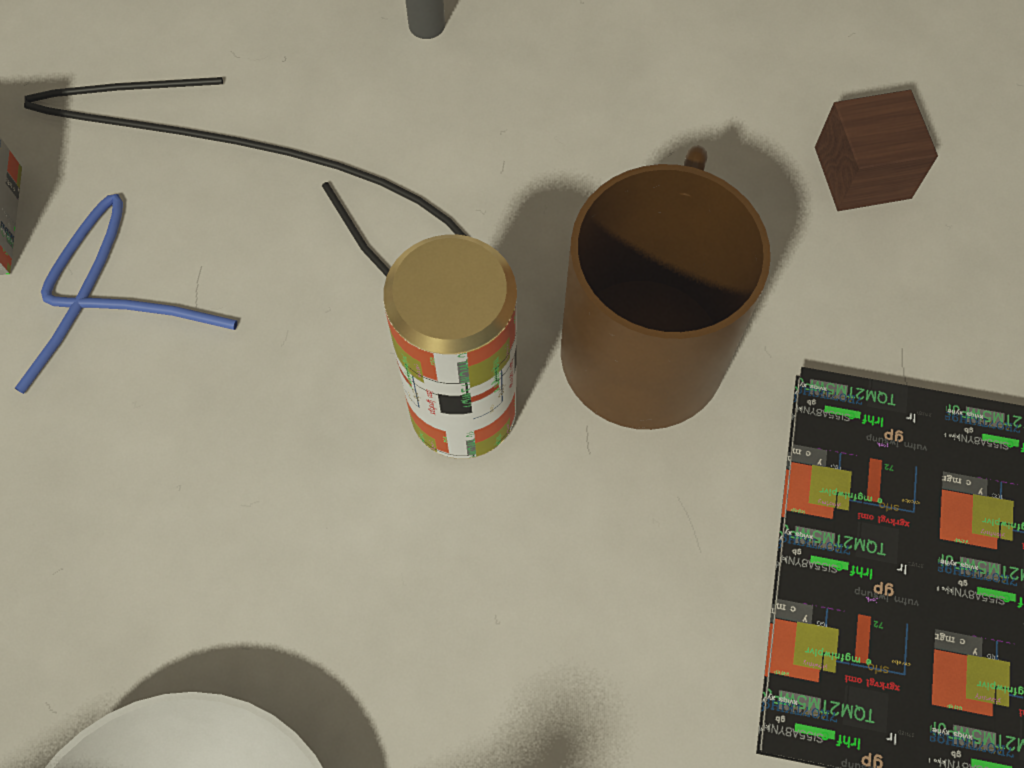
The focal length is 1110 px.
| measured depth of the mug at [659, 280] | 58.1 cm |
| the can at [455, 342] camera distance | 42.8 cm |
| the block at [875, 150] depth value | 56.9 cm |
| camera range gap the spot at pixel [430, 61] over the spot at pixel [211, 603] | 12.2 cm |
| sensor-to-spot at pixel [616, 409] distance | 54.0 cm |
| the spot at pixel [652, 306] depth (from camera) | 57.8 cm |
